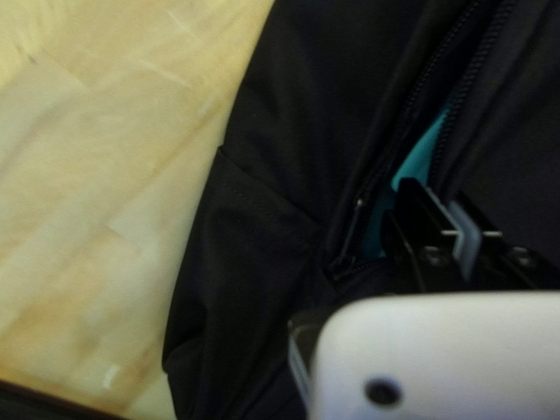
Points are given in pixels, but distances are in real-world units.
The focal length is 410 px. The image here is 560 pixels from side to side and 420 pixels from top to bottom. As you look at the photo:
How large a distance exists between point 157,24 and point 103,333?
0.632 ft

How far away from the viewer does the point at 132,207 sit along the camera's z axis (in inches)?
9.24

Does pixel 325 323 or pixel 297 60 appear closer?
pixel 325 323

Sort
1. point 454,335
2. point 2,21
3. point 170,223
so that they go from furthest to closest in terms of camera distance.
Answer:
point 170,223
point 2,21
point 454,335

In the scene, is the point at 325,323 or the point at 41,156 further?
the point at 41,156

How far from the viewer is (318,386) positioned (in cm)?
7.6

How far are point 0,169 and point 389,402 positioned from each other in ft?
0.69

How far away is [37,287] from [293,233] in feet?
0.51

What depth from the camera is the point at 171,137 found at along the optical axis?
0.23 metres

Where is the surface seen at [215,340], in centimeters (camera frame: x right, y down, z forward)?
(-3.3, 6.7, 20.9)

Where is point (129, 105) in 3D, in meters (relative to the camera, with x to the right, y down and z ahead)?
(-0.079, -0.054, 0.209)

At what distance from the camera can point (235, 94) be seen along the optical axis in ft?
0.76

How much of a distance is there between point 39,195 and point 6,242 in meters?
0.03

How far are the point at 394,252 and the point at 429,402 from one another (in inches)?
3.17

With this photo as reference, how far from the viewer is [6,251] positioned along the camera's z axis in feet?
0.71

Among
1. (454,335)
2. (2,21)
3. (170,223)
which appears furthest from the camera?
(170,223)

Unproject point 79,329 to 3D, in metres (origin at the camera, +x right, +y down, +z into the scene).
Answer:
(-0.127, 0.076, 0.255)

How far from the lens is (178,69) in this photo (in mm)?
212

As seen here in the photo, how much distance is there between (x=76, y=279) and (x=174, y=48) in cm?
14.5

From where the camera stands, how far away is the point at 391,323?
85 millimetres

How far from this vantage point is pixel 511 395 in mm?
65

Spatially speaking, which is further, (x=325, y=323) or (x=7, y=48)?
(x=7, y=48)

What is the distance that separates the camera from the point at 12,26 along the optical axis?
0.17 m
